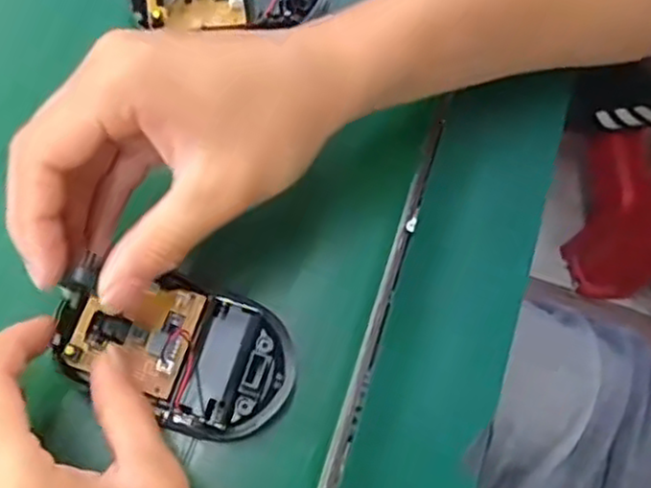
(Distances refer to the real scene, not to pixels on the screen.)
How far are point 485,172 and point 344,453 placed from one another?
0.460ft

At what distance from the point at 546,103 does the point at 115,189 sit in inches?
7.65

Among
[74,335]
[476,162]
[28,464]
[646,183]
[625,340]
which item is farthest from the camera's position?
[646,183]

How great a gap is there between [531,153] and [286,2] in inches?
5.27

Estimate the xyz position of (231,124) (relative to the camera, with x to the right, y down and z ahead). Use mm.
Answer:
(-32, -39, 230)

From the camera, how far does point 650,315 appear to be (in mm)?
1156

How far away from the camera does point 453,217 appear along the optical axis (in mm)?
328

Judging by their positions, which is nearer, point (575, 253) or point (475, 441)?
point (475, 441)

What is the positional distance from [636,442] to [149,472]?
0.335m

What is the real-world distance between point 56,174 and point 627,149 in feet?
3.135

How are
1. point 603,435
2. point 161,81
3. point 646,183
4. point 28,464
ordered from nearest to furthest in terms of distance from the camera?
1. point 28,464
2. point 161,81
3. point 603,435
4. point 646,183

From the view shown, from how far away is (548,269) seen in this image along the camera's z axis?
115.1 centimetres

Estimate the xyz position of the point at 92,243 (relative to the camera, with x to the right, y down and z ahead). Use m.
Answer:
(-0.093, 0.000, 0.272)

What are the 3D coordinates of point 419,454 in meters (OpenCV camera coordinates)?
(0.036, 0.083, 0.285)

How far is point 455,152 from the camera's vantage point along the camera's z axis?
0.330 metres

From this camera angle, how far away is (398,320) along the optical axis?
0.308m

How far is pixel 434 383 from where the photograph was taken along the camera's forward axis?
0.296 metres

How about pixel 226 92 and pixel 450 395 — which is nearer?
pixel 226 92

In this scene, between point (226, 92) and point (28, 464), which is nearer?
point (28, 464)

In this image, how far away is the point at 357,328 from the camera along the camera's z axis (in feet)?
1.059

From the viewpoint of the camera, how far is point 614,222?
1106mm

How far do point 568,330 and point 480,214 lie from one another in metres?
0.196

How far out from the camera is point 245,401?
27.7 cm
